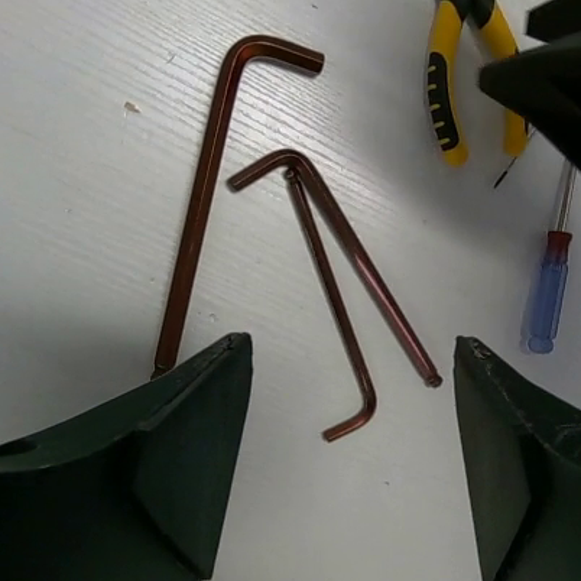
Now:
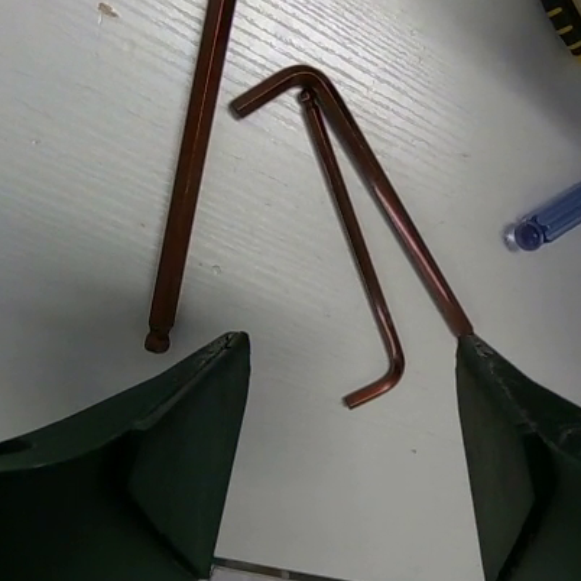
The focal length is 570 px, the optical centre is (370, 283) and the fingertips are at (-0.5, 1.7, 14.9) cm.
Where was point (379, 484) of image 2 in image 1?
[355, 514]
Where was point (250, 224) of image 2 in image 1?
[243, 279]
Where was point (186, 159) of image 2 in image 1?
[191, 224]
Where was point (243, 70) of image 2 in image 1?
[239, 153]
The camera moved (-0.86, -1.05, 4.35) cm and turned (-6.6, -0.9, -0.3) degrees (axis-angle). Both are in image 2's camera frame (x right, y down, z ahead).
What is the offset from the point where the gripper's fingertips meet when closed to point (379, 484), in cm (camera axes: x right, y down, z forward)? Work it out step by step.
Match in image 1: (355, 514)
Lens distortion: small
With the camera's turn undone = (355, 514) rotated by (6.6, 0.9, 0.3) degrees = (363, 441)
Disparity in y = 441 - 484 = -43 px
Pixels from centre = 441 - 283 = 158 px
Depth = (focal length · move down - pixels from centre · move ahead) / disparity = (570 · (-1.05) - 158 · 4.35) / (-43) = (-598.5 - 687.3) / (-43) = -1285.8 / (-43) = 29.9 cm
Right of the camera = (x - centre x) · depth / focal length = (379 - 370) · 29.9 / 570 = 0.5 cm
Down from the camera = (y - centre y) · depth / focal length = (484 - 283) · 29.9 / 570 = 10.5 cm
From the fingertips = (right, down, depth) - fingertips = (0.5, 10.5, 29.9) - (-0.5, 1.7, 14.9) = (1.0, 8.8, 15.0) cm
Would the fingertips close on that exact spot? no
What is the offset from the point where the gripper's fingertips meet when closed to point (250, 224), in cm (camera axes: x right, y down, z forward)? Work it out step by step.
Match in image 1: (243, 279)
Lens distortion: small
With the camera's turn undone = (243, 279) rotated by (6.6, 0.9, 0.3) degrees = (252, 212)
Disparity in y = 212 - 224 = -12 px
Pixels from centre = 212 - 283 = -71 px
Depth = (focal length · move down - pixels from centre · move ahead) / disparity = (570 · (-1.05) - (-71) · 4.35) / (-12) = (-598.5 - (-308.85)) / (-12) = -289.65 / (-12) = 24.1 cm
Right of the camera = (x - centre x) · depth / focal length = (250 - 370) · 24.1 / 570 = -5.1 cm
Down from the camera = (y - centre y) · depth / focal length = (224 - 283) · 24.1 / 570 = -2.5 cm
From the fingertips = (right, down, depth) - fingertips = (-5.1, -2.5, 24.1) - (-0.5, 1.7, 14.9) = (-4.6, -4.2, 9.2) cm
Would the fingertips close on that exact spot? no
